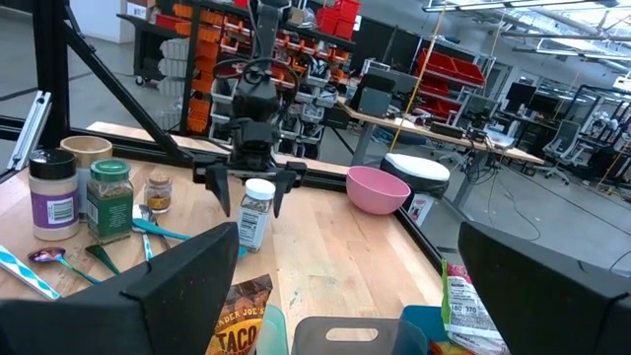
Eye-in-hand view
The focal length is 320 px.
The overall length of the green-lidded jar works out to 112 mm.
The distance between the camera and the brown snack pouch comes out to 269 mm.
The distance between the lens and the white lid at (x=424, y=168) is 2097 mm.
